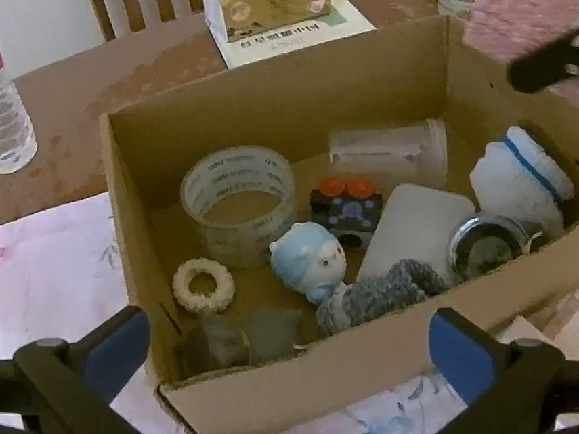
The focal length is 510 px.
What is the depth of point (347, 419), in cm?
27.6
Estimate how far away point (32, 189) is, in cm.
44.8
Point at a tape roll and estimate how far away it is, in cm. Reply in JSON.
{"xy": [238, 206], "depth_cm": 40.0}
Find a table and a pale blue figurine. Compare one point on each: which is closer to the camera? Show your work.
Table: at (80, 93), depth ≈ 55.8 cm
Pale blue figurine: at (311, 257), depth ≈ 31.1 cm
Compare the depths: 31.1 < 55.8
Closer: pale blue figurine
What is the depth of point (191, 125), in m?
0.36
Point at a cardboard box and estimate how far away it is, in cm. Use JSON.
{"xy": [269, 399], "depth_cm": 22.6}
